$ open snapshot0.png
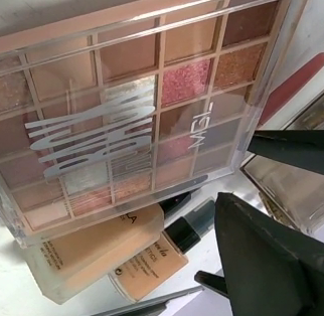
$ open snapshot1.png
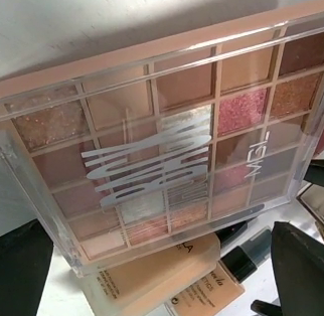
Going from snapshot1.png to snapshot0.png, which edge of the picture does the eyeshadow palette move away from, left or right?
right

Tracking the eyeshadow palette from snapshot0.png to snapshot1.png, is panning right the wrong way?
no

